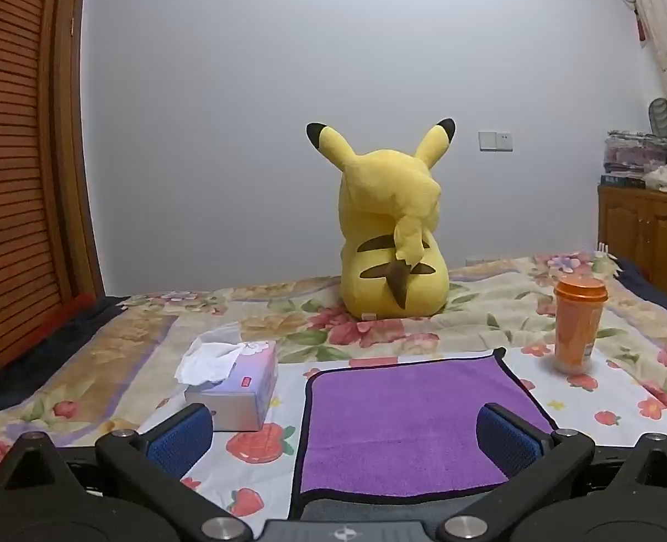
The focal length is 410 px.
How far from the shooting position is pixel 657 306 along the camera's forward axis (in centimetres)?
74.9

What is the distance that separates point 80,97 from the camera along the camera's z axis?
1.647m

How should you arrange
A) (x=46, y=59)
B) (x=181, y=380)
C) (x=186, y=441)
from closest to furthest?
(x=186, y=441), (x=181, y=380), (x=46, y=59)

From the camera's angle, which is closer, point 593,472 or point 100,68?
point 593,472

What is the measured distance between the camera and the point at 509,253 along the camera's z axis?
1865 millimetres

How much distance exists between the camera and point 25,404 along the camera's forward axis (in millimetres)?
470

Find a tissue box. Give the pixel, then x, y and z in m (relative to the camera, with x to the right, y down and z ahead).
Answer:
(233, 382), at (-0.118, 0.129, 0.461)

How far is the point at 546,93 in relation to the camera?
1673 mm

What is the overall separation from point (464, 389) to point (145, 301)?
827 mm

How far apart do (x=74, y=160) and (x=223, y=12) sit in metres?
0.969

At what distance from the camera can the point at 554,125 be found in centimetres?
170.5

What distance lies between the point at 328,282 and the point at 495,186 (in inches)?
44.33

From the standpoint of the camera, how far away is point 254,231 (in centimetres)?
182.8

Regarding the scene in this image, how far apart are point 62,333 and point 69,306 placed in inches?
4.48

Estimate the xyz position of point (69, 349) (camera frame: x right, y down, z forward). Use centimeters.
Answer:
(-51.8, 14.0, 67.4)

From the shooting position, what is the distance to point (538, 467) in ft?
0.237

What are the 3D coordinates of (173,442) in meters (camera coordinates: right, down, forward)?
(-0.046, 0.047, 0.103)

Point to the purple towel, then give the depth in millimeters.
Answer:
[410,421], 446 millimeters

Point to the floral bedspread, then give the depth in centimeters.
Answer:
(111, 350), 69.9 centimeters

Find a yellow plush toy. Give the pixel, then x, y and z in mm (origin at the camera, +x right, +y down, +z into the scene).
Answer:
[391,239], at (116, -64, 827)

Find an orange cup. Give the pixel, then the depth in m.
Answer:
(578, 324), 0.492 m

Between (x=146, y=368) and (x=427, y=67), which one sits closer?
(x=146, y=368)
